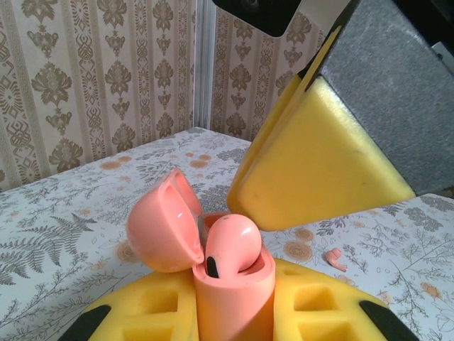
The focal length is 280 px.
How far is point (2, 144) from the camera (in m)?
0.44
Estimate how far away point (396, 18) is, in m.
0.07
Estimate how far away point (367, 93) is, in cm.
6.3
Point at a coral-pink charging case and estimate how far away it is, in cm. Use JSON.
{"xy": [161, 227], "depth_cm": 6.6}
